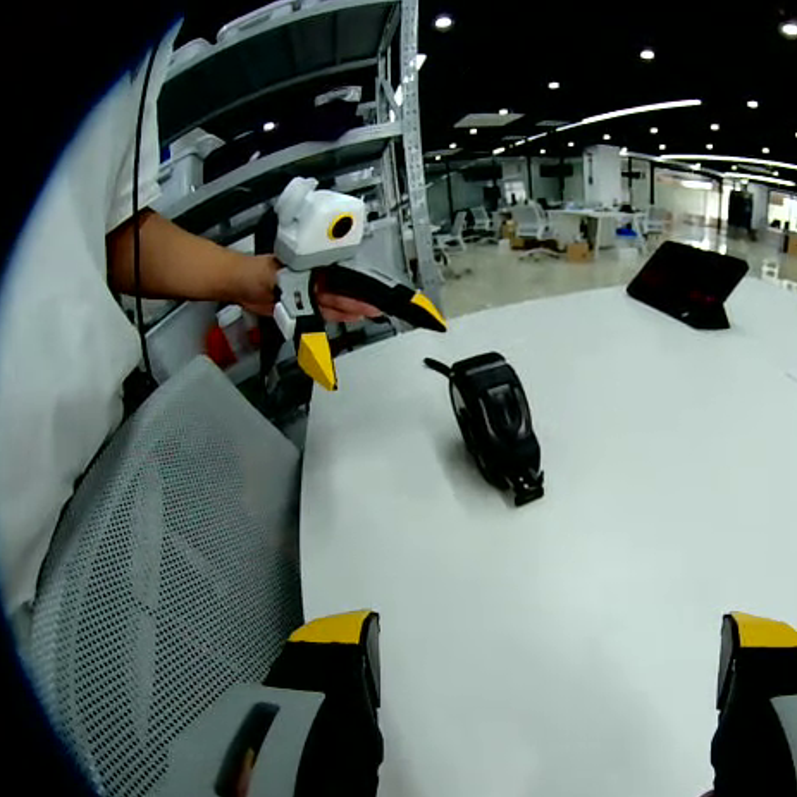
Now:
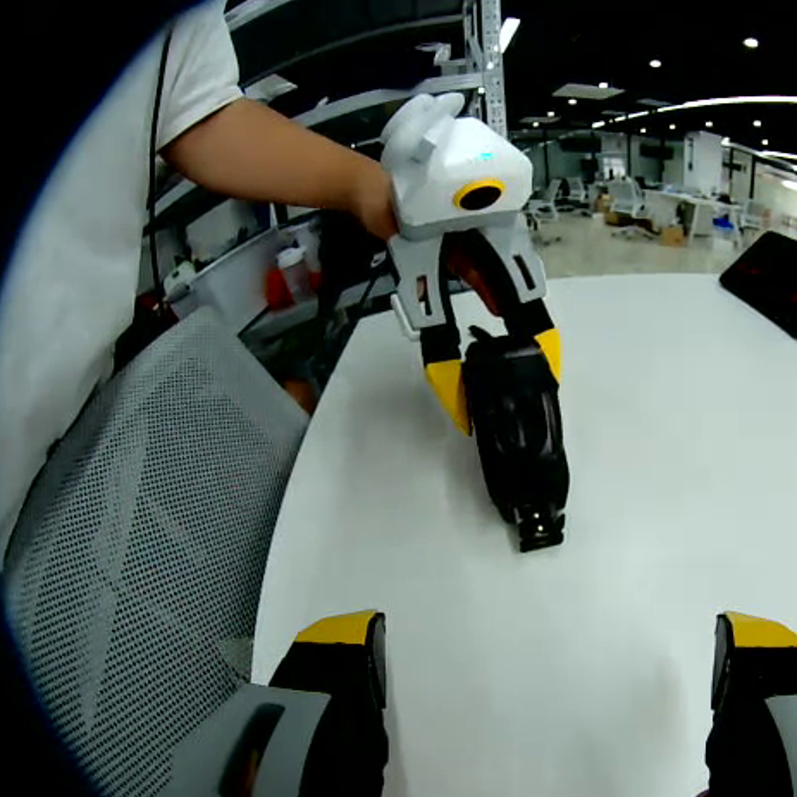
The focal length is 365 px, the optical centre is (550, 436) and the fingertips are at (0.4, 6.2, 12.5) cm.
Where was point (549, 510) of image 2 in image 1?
[530, 473]
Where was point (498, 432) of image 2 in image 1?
[489, 419]
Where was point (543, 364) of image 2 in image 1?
[510, 370]
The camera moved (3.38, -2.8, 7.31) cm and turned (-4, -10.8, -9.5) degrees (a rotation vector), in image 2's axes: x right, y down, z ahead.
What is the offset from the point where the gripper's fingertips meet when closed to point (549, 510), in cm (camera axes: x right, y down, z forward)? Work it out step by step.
In image 1: (530, 473)
Lens distortion: small
Corrected for the turn = (530, 473) rotated by (4, 10.8, 9.5) degrees = (595, 449)
Shift in y = 449 - 510 = -61 px
Pixels from centre = 449 - 436 = 13 px
Depth = (focal length · move down - pixels from centre · move ahead) / shift = (365 · (-2.8) - 13 · 7.31) / (-61) = (-1022 - 95.03) / (-61) = -1117.03 / (-61) = 18.3 cm
Right of the camera = (x - centre x) · depth / focal length = (549 - 550) · 18.3 / 365 = -0.1 cm
Down from the camera = (y - centre y) · depth / focal length = (510 - 436) · 18.3 / 365 = 3.7 cm
From the fingertips = (right, down, depth) - fingertips = (-0.1, 3.7, 18.3) - (0.4, 6.2, 12.5) = (-0.5, -2.5, 5.8) cm
Is that point where the fingertips would close? no
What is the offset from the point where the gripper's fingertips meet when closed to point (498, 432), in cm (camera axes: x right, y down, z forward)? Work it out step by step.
In image 1: (489, 419)
Lens distortion: small
Corrected for the turn = (489, 419) rotated by (4, 10.8, 9.5) degrees = (564, 390)
Shift in x = 564 - 498 = 66 px
Pixels from centre = 564 - 550 = 14 px
Depth = (focal length · move right - pixels from centre · move ahead) / shift = (365 · 3.38 - 14 · 7.31) / 66 = (1233.7 - 102.34) / 66 = 1131.36 / 66 = 17.1 cm
Right of the camera = (x - centre x) · depth / focal length = (498 - 550) · 17.1 / 365 = -2.4 cm
Down from the camera = (y - centre y) · depth / focal length = (432 - 436) · 17.1 / 365 = -0.2 cm
From the fingertips = (right, down, depth) - fingertips = (-2.4, -0.2, 17.1) - (0.4, 6.2, 12.5) = (-2.8, -6.4, 4.6) cm
Is that point where the fingertips would close? no
